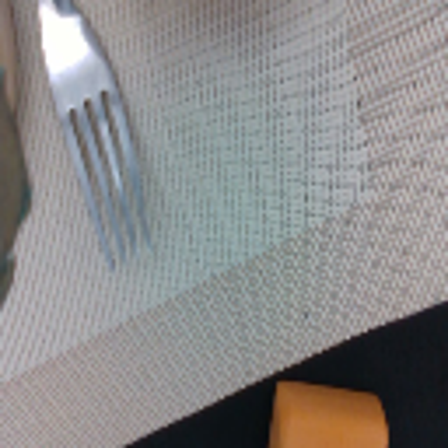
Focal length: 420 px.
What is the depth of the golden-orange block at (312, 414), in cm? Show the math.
Actual span: about 4.5 cm
Edge pixels: (274, 414), (383, 414)
Span in the image = 383 - 274 = 109 px
Distance from the camera = focal length * actual span / span in the image = 420 * 4.5 / 109 = 17.3 cm
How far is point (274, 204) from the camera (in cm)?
18.4
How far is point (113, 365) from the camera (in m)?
0.199
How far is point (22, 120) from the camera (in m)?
0.188
